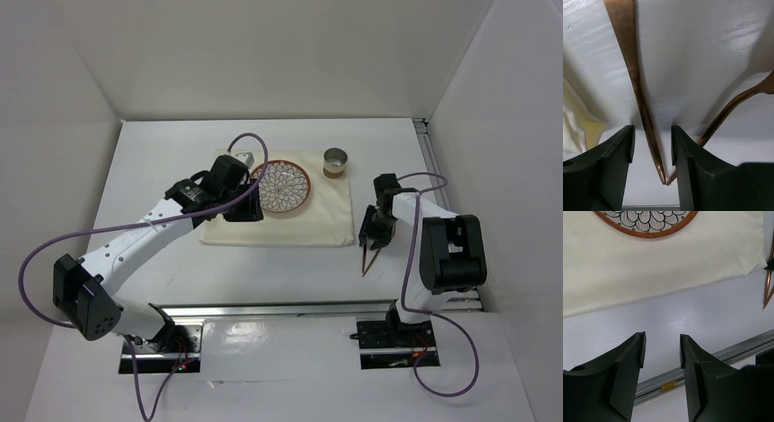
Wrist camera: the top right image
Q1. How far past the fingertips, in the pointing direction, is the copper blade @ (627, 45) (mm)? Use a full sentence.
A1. The fingertips would come level with the copper blade @ (627, 45) after a forward move of 10 mm.

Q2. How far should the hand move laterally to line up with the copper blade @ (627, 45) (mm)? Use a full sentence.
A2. Compared with the fingertips, the copper blade @ (627, 45) sits off to the side by 12 mm to the left.

